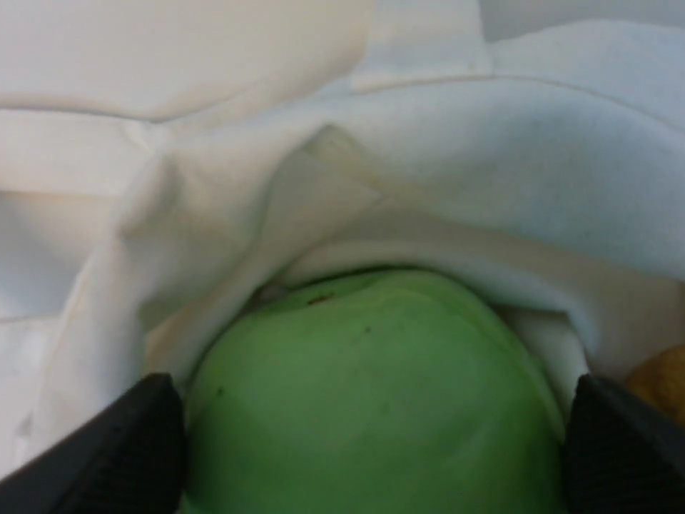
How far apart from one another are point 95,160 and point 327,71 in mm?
74

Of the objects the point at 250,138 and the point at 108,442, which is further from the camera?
the point at 250,138

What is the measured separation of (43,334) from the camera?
174 millimetres

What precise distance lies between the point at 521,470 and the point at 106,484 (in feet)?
0.209

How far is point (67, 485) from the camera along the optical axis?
0.263ft

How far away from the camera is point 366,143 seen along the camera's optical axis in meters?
0.114

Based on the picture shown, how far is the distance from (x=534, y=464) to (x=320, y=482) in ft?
0.119

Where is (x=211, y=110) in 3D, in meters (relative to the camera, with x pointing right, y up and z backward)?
(-0.038, 0.043, -0.191)

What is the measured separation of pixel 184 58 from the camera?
19.6 cm

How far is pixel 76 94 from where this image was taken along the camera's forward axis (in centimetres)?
19.8

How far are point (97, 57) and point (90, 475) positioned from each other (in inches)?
5.93

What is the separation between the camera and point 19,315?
190mm

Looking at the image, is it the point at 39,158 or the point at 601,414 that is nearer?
the point at 601,414

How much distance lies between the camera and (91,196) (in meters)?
0.193

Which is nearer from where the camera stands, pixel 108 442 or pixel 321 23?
pixel 108 442

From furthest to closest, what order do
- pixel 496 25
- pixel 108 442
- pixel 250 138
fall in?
pixel 496 25 → pixel 250 138 → pixel 108 442

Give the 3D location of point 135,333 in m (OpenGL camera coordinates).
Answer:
(-0.037, -0.014, -0.116)

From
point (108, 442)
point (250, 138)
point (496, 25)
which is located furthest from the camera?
point (496, 25)

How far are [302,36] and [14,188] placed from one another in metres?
0.096

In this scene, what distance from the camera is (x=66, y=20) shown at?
0.202 meters

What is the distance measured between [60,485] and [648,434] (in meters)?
0.079

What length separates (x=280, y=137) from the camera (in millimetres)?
112

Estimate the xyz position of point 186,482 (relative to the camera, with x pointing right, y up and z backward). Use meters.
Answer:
(-0.028, -0.040, -0.116)
